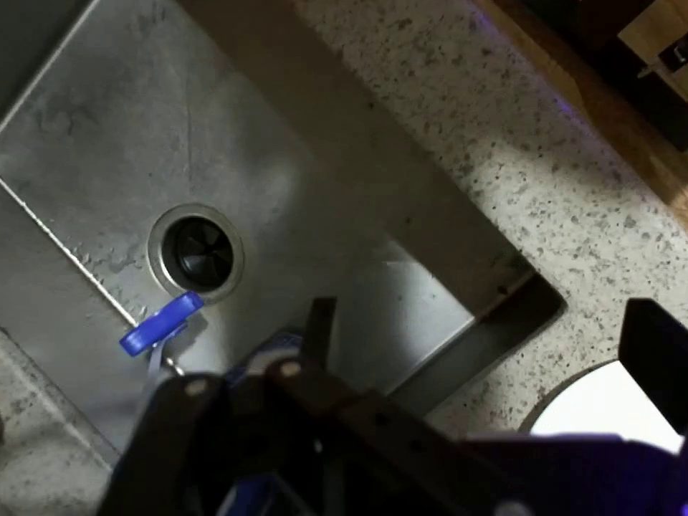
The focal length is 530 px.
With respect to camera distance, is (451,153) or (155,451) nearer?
(155,451)

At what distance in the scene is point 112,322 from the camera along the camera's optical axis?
2.013 feet

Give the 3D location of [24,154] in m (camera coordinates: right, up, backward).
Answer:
(-0.355, 0.116, -0.614)

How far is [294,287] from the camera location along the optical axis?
0.575 m

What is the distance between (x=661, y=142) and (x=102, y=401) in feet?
3.669

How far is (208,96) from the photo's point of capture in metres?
0.553

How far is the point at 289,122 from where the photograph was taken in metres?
0.540

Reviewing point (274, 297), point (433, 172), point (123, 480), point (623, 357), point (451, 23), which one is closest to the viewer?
point (123, 480)

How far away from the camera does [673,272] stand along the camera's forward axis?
0.337m

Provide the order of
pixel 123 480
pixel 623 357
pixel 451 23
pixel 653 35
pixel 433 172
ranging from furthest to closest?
pixel 653 35 > pixel 433 172 > pixel 451 23 > pixel 623 357 > pixel 123 480

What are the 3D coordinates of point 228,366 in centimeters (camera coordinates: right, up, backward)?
(-13.1, -12.3, -60.7)

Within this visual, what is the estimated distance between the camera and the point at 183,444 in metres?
0.093

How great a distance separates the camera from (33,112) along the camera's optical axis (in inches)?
23.66

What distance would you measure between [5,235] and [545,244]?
0.545 m

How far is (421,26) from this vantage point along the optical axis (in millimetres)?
346

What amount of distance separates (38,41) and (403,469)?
24.49 inches

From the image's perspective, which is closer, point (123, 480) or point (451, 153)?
point (123, 480)

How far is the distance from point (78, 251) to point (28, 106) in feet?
0.541

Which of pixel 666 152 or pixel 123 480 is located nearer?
pixel 123 480

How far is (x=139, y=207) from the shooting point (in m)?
0.598

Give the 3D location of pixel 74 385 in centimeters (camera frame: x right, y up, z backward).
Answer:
(-25.5, -12.1, -52.0)

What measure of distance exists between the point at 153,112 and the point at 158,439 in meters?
0.539

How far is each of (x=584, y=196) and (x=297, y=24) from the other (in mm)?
327
